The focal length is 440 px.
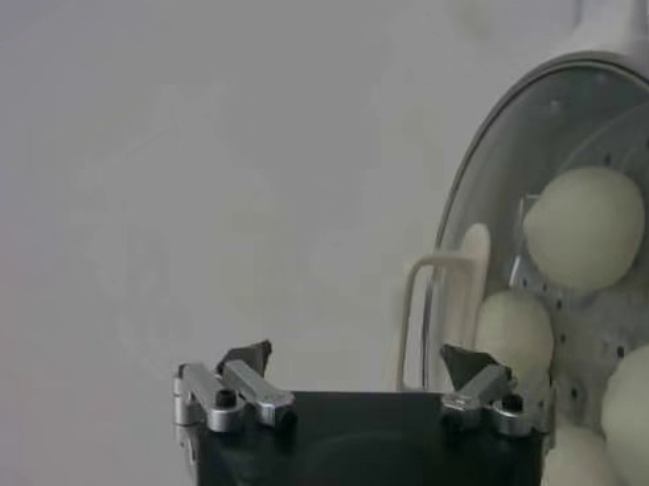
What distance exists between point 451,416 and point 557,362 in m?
0.201

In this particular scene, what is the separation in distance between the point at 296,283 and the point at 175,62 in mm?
302

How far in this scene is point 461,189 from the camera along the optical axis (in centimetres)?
33.0

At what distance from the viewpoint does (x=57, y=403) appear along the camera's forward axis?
0.531 meters

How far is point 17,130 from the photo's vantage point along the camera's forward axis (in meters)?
0.518

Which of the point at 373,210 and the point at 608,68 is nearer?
the point at 608,68

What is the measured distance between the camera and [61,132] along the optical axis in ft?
1.707

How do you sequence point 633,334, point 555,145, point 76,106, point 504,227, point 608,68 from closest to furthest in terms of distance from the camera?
point 608,68
point 633,334
point 555,145
point 504,227
point 76,106

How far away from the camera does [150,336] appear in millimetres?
533

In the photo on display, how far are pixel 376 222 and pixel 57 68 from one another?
41.9cm

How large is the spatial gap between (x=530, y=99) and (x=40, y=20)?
555mm

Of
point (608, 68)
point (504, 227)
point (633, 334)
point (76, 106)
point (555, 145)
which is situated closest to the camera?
point (608, 68)

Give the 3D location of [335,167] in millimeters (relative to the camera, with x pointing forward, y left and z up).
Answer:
(537, -13, 94)

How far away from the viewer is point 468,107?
54.3 centimetres

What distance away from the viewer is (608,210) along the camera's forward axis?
241mm

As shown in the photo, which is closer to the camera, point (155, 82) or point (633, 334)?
point (633, 334)

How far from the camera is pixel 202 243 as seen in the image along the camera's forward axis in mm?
532

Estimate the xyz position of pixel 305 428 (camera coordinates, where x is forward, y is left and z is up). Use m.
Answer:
(0.147, 0.006, -0.063)

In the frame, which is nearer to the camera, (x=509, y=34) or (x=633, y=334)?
(x=633, y=334)

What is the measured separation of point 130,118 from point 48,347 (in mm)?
291

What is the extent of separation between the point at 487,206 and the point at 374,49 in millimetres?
303

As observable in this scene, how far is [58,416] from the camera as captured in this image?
531 mm

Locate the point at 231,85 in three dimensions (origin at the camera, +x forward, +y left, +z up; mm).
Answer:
(528, 111, 190)
